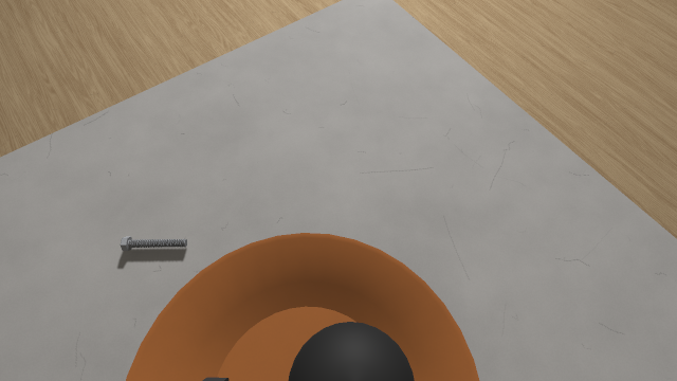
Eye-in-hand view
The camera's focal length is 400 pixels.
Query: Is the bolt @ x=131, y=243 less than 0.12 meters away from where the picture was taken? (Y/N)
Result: N
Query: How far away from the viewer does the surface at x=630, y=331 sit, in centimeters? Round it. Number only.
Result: 23
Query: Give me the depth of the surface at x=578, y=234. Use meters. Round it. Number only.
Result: 0.26
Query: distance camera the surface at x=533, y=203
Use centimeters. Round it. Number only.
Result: 26
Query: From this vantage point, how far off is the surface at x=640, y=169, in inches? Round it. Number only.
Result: 42
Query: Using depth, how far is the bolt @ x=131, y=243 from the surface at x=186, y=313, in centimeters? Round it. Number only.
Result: 6
